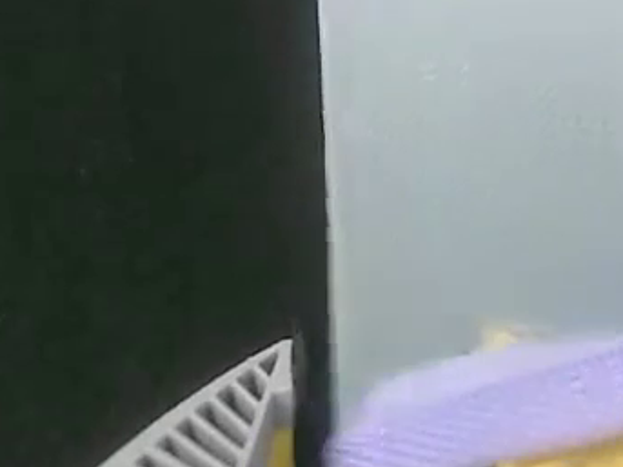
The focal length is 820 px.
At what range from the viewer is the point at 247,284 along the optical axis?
7.58 inches

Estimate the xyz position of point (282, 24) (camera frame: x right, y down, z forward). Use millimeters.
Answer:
(-8, -57, 226)

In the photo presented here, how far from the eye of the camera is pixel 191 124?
0.212m

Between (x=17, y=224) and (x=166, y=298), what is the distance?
4.1cm

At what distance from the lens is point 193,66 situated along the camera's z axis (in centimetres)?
22.0

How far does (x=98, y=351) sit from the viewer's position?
18.7 cm

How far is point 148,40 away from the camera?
0.224 metres

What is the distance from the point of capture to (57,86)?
8.59 inches

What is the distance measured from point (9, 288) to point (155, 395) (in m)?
0.043

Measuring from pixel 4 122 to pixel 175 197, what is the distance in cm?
4.9

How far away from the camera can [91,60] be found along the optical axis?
0.221 m

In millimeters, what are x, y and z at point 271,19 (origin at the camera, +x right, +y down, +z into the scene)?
(-11, -59, 226)

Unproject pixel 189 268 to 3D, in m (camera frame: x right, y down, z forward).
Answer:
(-0.028, 0.008, 0.195)

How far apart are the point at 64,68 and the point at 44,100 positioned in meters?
0.011

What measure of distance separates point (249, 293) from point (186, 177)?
0.114 ft

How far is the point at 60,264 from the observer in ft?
0.645

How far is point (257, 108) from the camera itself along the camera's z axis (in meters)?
0.214

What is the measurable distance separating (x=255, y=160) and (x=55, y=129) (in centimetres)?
5.0
